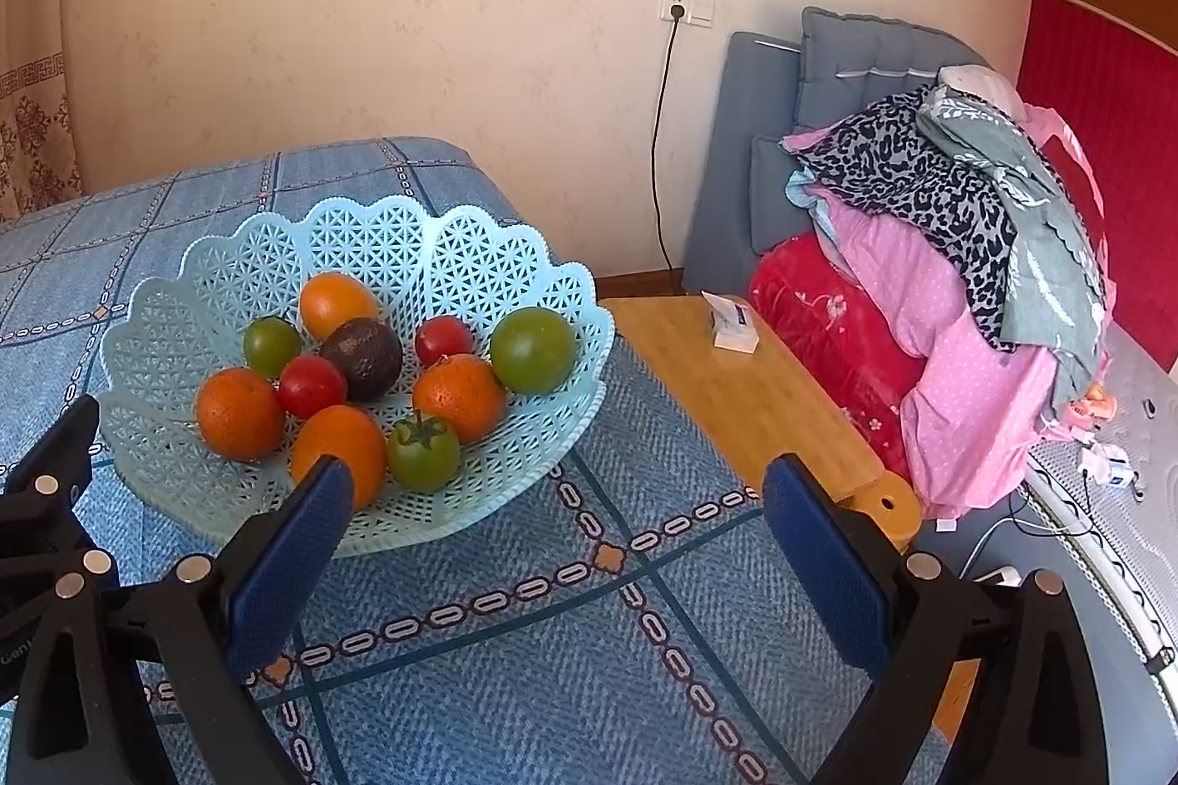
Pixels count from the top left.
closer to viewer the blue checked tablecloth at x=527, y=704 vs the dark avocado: the blue checked tablecloth
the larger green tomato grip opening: 0.035 metres
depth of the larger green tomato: 0.190 metres
